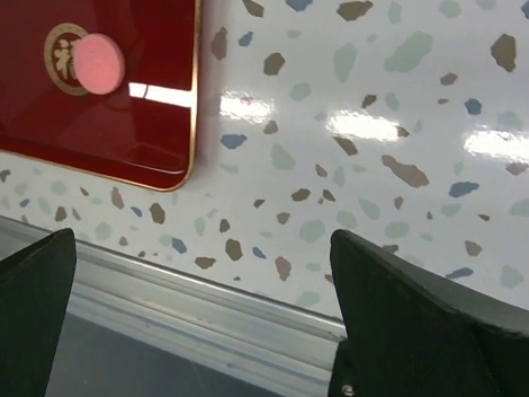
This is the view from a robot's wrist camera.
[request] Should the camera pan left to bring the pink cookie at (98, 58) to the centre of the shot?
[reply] yes
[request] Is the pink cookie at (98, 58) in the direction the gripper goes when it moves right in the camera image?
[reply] no
